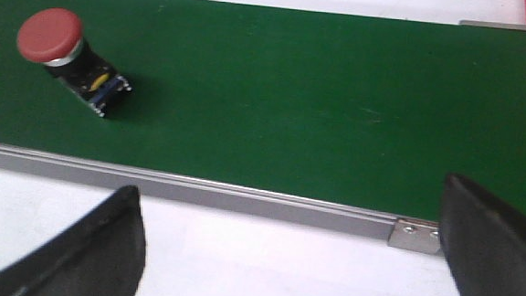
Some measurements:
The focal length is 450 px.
Q1. What's the camera depth reading for the red button at 48,36? Reply in plain English.
A1. The red button at 48,36 lies at roughly 25.3 cm from the camera.

Q2. Tell me if the red button at 48,36 is wider than 2 cm.
A2. Yep.

